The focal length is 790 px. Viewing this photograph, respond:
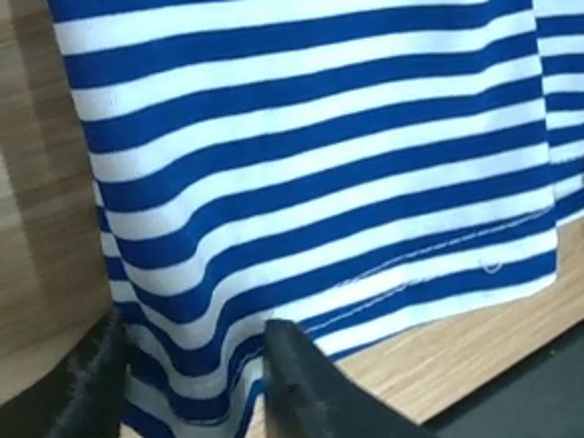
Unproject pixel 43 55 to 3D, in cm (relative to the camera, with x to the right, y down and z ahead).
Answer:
(-4.1, -2.7, 12.8)

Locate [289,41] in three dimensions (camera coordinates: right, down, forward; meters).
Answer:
(-0.001, -0.032, 0.143)

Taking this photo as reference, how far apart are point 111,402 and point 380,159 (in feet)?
0.244

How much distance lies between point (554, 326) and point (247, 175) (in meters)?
0.142

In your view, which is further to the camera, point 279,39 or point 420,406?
point 420,406

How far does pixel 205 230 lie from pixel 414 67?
0.057m

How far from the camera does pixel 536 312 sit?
0.785 feet

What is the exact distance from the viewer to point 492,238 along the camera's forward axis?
181 mm

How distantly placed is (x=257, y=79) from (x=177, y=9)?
2.1 centimetres

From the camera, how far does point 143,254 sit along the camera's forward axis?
12.7 cm

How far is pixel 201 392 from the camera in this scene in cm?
13.7

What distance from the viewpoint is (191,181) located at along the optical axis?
0.436 ft

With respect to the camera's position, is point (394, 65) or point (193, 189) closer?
point (193, 189)

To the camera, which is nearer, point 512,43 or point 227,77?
point 227,77

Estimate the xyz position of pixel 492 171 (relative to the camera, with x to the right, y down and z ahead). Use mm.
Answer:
(44, -10, 178)

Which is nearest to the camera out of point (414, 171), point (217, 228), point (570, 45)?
point (217, 228)

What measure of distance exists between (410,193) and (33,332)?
0.082m

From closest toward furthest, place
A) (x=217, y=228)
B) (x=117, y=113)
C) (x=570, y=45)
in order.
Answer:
(x=117, y=113) < (x=217, y=228) < (x=570, y=45)

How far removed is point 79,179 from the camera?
0.450 feet

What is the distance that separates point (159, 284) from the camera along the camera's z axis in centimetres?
12.8

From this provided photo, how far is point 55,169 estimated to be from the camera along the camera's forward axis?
5.27 inches

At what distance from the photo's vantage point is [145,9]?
12.1cm
